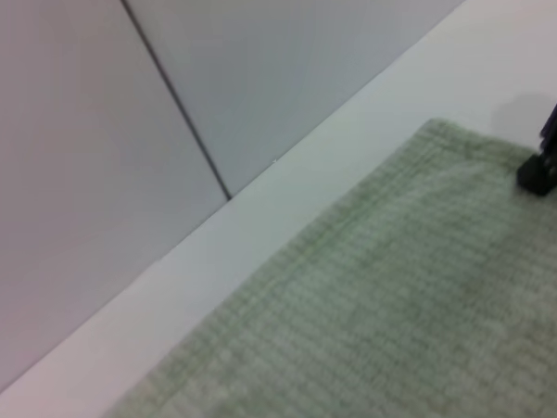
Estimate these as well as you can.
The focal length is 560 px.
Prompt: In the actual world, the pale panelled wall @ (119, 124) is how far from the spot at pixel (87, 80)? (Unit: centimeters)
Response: ~3.7 cm

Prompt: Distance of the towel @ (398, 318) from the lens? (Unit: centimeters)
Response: ~32.7 cm

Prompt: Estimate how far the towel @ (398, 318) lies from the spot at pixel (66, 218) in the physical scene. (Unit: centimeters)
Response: ~23.0 cm

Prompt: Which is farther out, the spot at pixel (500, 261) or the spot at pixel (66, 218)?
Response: The spot at pixel (66, 218)

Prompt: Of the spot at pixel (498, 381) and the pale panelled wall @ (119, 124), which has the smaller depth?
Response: The spot at pixel (498, 381)

